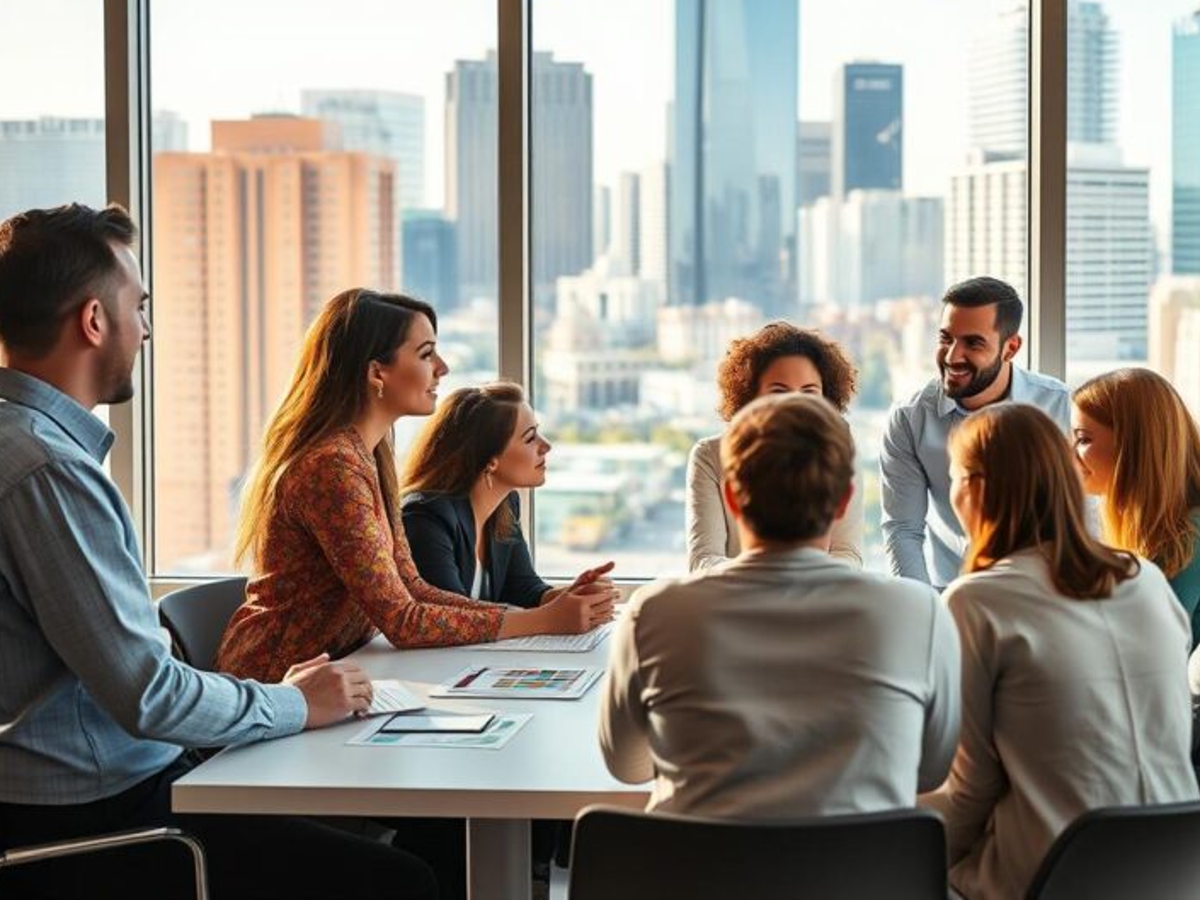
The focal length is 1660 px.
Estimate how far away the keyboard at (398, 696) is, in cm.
270.1
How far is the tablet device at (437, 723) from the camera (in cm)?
259.2
